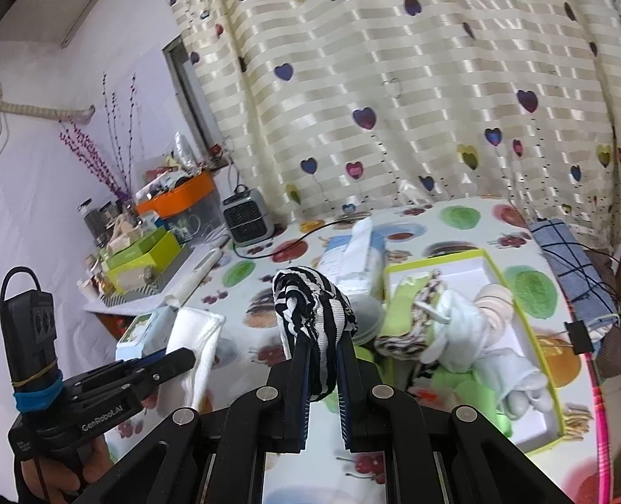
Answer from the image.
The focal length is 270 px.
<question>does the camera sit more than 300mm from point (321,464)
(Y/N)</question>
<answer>N</answer>
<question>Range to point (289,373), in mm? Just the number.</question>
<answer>86</answer>
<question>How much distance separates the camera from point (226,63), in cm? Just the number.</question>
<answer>57.3</answer>
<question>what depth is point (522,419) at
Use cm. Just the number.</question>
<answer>15.0</answer>
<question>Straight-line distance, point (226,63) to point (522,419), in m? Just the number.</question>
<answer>0.881</answer>
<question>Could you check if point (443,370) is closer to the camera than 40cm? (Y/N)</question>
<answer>Y</answer>
